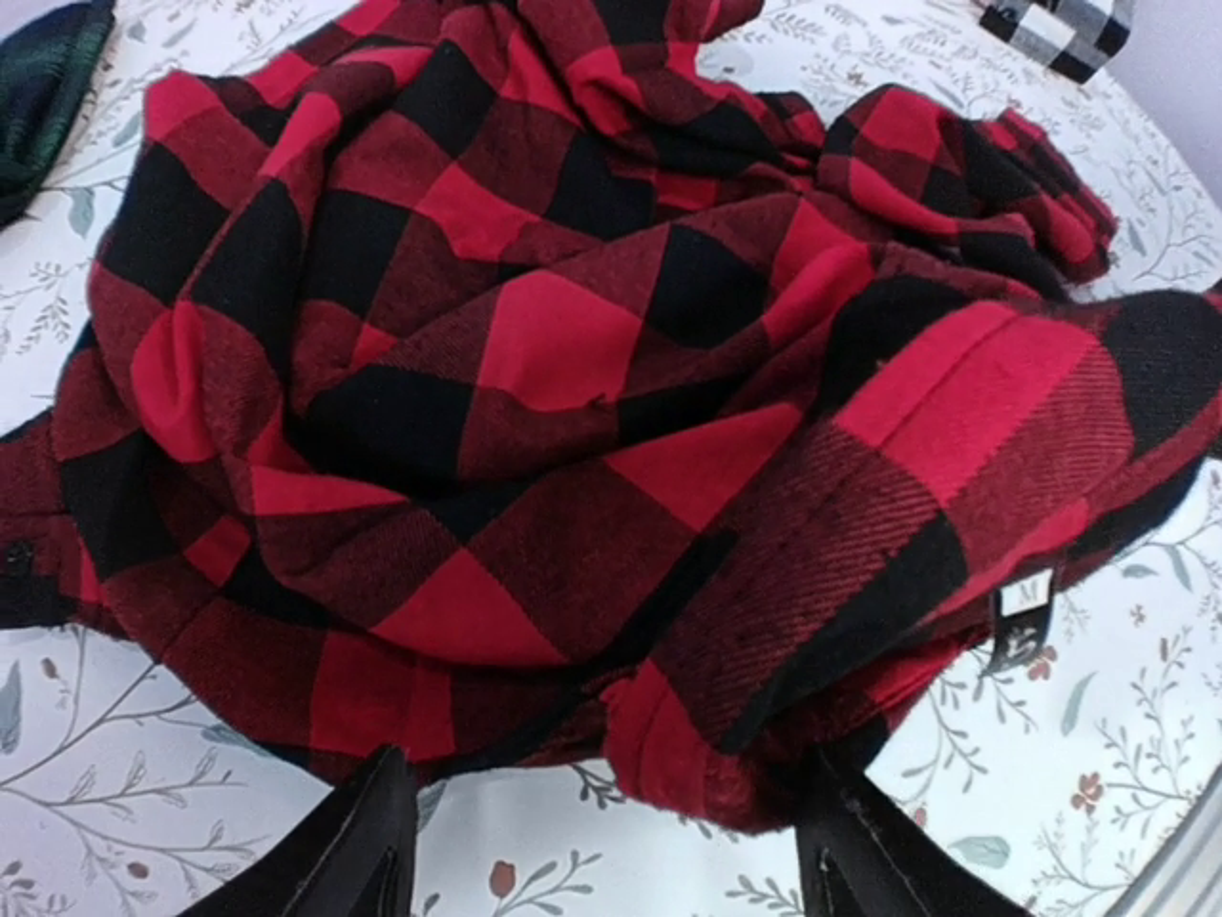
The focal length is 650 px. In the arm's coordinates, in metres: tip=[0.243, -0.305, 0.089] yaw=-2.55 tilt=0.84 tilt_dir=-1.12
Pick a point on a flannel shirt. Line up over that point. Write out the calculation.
Flannel shirt: pixel (545, 400)
Spot straight below the gripper: (607, 779)
Gap right in the picture ≈ -0.009 m
Gap up in the picture ≈ 0.085 m
Picture right, in the arm's axes = (cos(yaw), sin(yaw)) = (cos(-2.55), sin(-2.55)) = (-0.830, -0.558)
Picture up, in the arm's axes = (-sin(yaw), cos(yaw)) = (0.558, -0.830)
Move = gap right × picture right + gap up × picture up = -0.009 × (-0.830, -0.558) + 0.085 × (0.558, -0.830) = (0.055, -0.066) m
Goal = tip + move = (0.243, -0.305) + (0.055, -0.066) = (0.298, -0.371) m
Length of the move = √(0.055² + (-0.066)²) = 0.086 m
Lined up before moving (within 0.02 m)? 0.086 ≥ 0.02, so no
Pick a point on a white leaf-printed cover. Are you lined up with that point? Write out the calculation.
White leaf-printed cover: pixel (1051, 772)
Spot straight below the gripper: (607, 779)
Gap right in the picture ≈ 0.180 m
Gap up in the picture ≈ -0.030 m
Picture right, in the arm's axes = (cos(yaw), sin(yaw)) = (cos(-2.55), sin(-2.55)) = (-0.830, -0.558)
Picture up, in the arm's axes = (-sin(yaw), cos(yaw)) = (0.558, -0.830)
Move = gap right × picture right + gap up × picture up = 0.180 × (-0.830, -0.558) + (-0.030) × (0.558, -0.830) = (-0.166, -0.076) m
Goal = tip + move = (0.243, -0.305) + (-0.166, -0.076) = (0.077, -0.381) m
Length of the move = √((-0.166)² + (-0.076)²) = 0.183 m
Lined up (within 0.02 m)? 0.183 ≥ 0.02, so no
